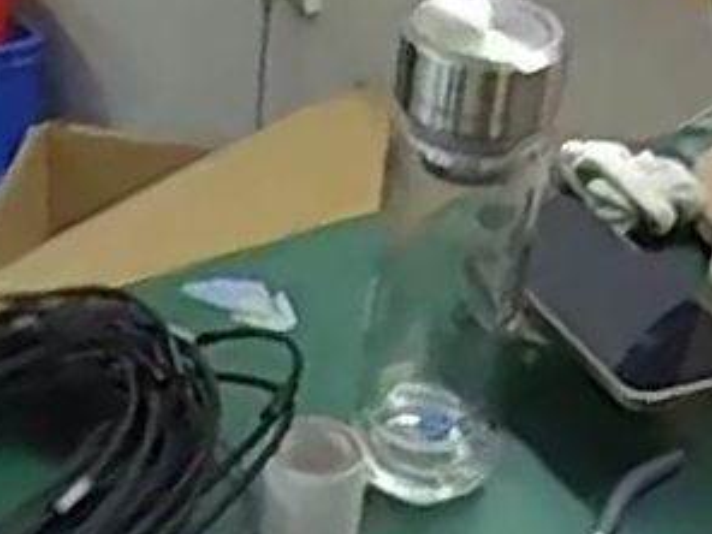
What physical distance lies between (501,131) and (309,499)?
16.1cm

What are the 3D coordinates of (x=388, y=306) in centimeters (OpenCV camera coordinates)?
(1.4, 1.7, 69.2)

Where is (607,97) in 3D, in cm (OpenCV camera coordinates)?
(14.1, -9.4, 91.2)

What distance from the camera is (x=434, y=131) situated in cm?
61.6

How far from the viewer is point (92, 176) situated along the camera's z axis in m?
1.99

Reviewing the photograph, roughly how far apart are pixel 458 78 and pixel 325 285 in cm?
19.2

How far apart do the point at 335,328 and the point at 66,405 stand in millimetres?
129

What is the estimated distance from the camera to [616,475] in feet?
2.27

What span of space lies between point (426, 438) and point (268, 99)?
1.31 metres

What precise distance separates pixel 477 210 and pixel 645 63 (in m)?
0.27

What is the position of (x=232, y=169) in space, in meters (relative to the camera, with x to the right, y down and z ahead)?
(-0.087, -0.068, 1.129)

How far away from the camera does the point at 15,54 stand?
2.24 m

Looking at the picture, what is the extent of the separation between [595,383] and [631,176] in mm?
235

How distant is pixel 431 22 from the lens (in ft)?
2.08

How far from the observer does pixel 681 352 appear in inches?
30.56

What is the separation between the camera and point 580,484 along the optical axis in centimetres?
69.3

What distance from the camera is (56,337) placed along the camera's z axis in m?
0.69

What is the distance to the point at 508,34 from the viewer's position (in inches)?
24.30
